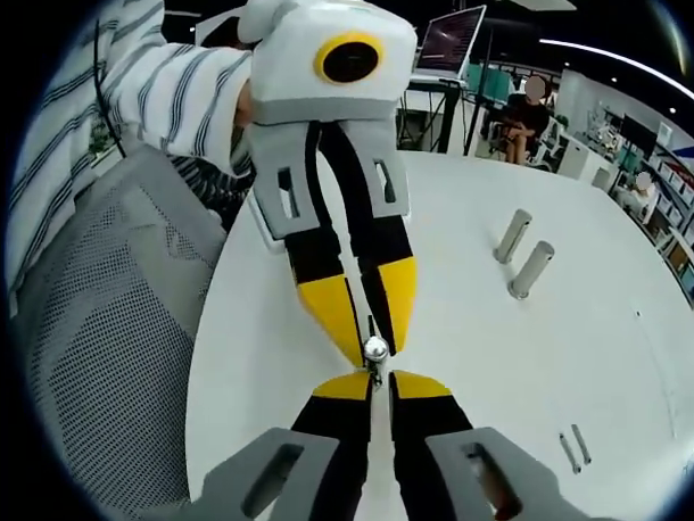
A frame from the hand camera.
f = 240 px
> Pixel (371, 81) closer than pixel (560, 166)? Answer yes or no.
yes
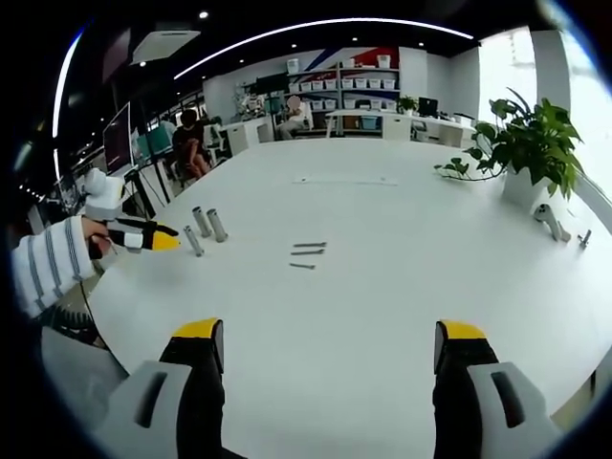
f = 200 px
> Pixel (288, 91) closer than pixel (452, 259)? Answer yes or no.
no
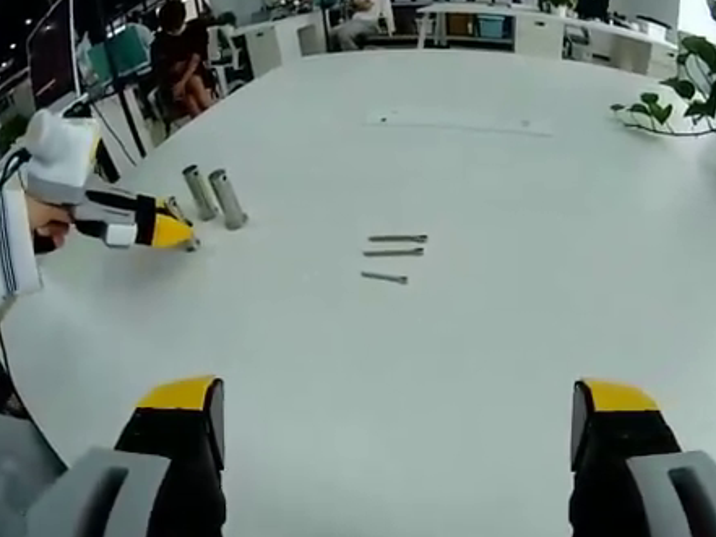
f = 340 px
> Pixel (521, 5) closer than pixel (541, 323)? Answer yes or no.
no
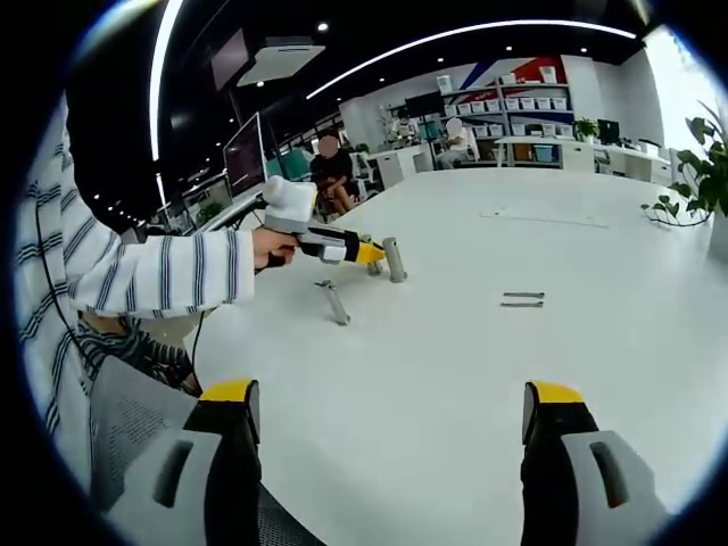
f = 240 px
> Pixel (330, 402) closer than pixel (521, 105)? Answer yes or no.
yes
